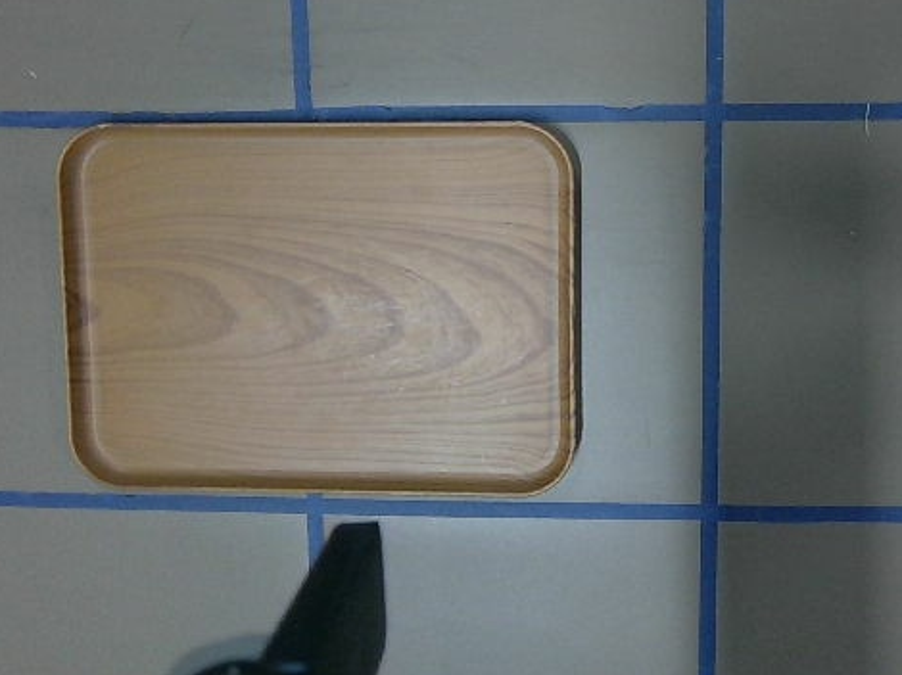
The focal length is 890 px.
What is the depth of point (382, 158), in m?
0.526
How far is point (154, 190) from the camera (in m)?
0.535
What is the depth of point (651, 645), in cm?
54.5
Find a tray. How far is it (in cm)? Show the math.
Pixel: (319, 305)
Endpoints: (68, 308), (574, 308)
Size in pixels = 574 - 68 = 506 px
True size ≈ 31.1 cm
Distance = focal length × true size / size in pixels = 890 × 31.1 / 506 = 54.7 cm
